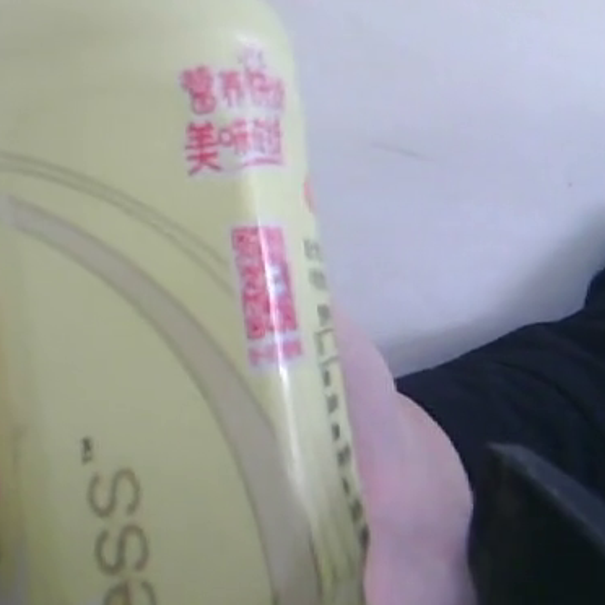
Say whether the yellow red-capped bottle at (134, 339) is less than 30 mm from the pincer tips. no
